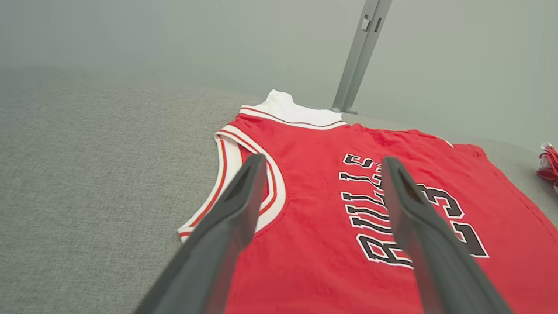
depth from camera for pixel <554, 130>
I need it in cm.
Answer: about 87.5 cm
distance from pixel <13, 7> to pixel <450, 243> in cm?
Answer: about 88.7 cm
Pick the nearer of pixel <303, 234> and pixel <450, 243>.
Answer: pixel <450, 243>
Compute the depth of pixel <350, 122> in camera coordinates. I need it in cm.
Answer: about 44.7 cm
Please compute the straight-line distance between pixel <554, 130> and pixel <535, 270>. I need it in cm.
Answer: about 96.6 cm
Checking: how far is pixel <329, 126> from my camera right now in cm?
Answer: about 39.7 cm
